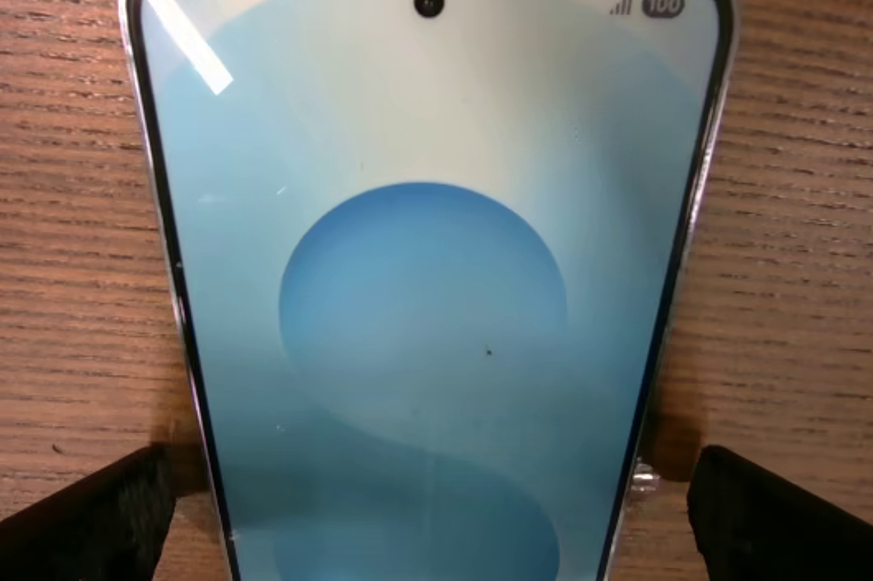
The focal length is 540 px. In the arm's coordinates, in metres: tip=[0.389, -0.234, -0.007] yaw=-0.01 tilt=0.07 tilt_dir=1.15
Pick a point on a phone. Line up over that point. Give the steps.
Phone: at (429, 147)
Where the gripper would land: (430, 474)
Offset right in the picture ≈ -0.002 m
Offset up in the picture ≈ 0.057 m
Picture right, in the arm's axes = (cos(yaw), sin(yaw)) = (cos(-0.01), sin(-0.01)) = (1.000, -0.010)
Picture up, in the arm's axes = (-sin(yaw), cos(yaw)) = (0.010, 1.000)
Move = offset right * picture right + offset up * picture up = -0.002 * (1.000, -0.010) + 0.057 * (0.010, 1.000) = (-0.001, 0.057) m
Goal = tip + move = (0.389, -0.234) + (-0.001, 0.057) = (0.388, -0.177) m
Length of the move = sqrt((-0.001)^2 + 0.057^2) = 0.057 m
Lined up before moving (within 0.02 m)? 0.057 >= 0.02, so no
